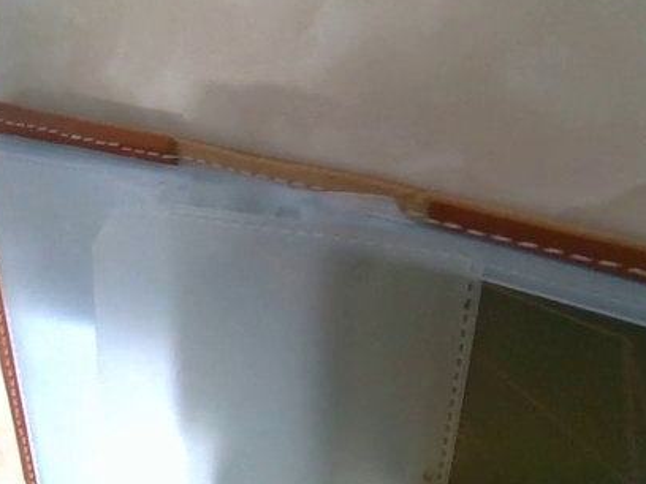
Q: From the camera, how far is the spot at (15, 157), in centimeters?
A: 12.0cm or so.
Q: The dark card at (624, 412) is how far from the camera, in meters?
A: 0.071m, roughly.
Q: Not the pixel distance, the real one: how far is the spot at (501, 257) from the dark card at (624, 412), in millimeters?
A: Estimated: 23mm.
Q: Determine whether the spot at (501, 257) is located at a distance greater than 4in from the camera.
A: No.
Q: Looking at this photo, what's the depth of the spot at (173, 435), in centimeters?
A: It's roughly 12.4cm from the lens.
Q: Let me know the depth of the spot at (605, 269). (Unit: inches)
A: Close to 2.8in.
